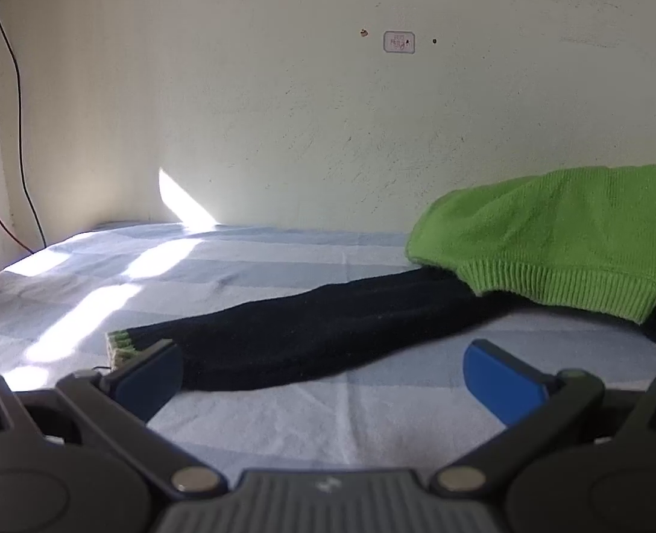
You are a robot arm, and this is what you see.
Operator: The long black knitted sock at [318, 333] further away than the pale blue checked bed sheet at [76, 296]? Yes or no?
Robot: no
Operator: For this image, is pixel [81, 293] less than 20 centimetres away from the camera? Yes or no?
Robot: no
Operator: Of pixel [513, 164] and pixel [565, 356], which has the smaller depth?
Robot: pixel [565, 356]
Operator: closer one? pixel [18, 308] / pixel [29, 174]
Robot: pixel [18, 308]
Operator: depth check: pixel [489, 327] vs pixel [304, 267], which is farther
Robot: pixel [304, 267]
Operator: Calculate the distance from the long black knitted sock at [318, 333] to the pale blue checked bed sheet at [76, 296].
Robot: 21.6 centimetres
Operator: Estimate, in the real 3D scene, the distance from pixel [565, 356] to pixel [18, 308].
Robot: 40.3 centimetres
